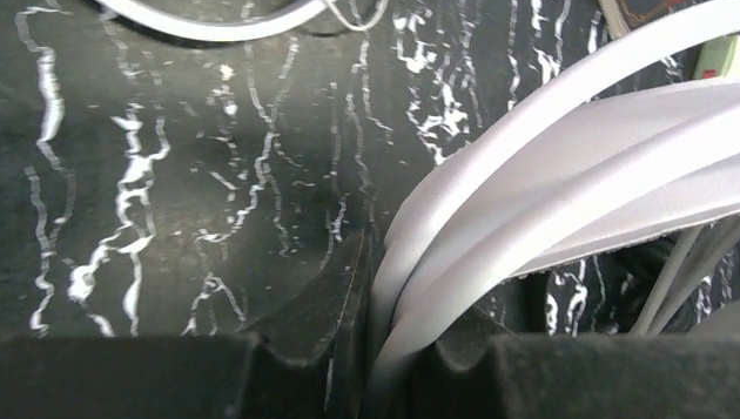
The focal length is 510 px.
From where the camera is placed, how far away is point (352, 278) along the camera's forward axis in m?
0.110

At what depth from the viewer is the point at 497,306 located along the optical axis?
447 millimetres

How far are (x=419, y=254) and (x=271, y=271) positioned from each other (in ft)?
0.879

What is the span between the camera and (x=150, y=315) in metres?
0.319

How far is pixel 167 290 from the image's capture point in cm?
32.0

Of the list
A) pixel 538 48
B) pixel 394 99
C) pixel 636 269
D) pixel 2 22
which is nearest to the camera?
pixel 2 22

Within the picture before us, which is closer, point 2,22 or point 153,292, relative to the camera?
point 2,22

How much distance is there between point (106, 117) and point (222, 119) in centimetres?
6.3

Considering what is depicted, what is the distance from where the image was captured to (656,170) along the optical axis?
73 millimetres

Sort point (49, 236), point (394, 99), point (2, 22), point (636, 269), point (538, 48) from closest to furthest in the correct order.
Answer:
point (2, 22)
point (49, 236)
point (394, 99)
point (538, 48)
point (636, 269)

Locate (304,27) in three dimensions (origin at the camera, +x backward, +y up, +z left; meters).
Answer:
(-0.321, 0.116, 0.041)

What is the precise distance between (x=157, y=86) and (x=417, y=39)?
0.577ft

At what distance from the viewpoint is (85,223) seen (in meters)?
0.292

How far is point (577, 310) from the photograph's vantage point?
49.6 cm

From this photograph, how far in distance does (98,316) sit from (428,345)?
11.36 inches

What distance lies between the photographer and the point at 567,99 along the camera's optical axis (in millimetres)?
81

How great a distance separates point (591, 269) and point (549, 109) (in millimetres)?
460

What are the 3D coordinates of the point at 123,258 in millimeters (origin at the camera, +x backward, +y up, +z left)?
(-305, -29, 144)

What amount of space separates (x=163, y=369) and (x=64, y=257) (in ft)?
0.993

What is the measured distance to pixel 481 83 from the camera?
1.276 ft

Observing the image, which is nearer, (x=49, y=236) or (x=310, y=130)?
(x=49, y=236)

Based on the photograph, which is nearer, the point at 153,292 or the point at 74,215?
the point at 74,215

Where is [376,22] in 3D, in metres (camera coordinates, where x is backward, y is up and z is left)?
(-0.341, 0.127, -0.005)
